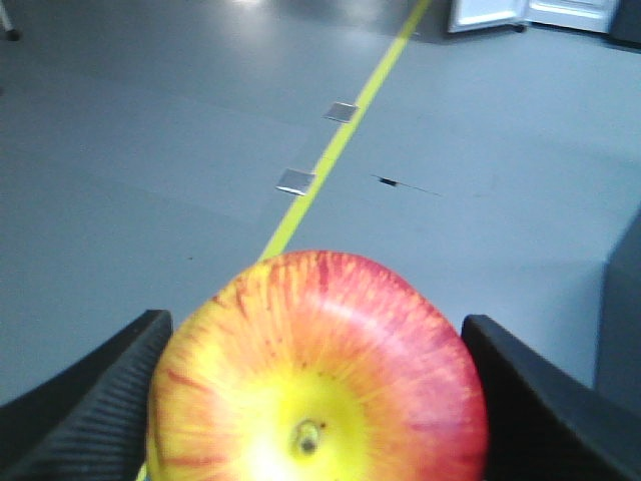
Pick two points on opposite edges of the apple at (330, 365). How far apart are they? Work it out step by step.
Real size ≈ 6.7 cm
Edge pixels: (157, 365), (473, 365)
Size in pixels = 473 − 157 = 316 px
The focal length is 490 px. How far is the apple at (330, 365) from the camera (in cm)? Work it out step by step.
Distance from the camera = focal length × real size ÷ size in pixels = 490 × 6.7 ÷ 316 = 10.4 cm
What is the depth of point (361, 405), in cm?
9.9
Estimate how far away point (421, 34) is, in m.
2.413
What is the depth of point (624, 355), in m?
1.124
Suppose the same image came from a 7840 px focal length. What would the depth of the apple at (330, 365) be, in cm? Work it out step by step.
Distance from the camera = focal length × real size ÷ size in pixels = 7840 × 6.7 ÷ 316 = 166.2 cm
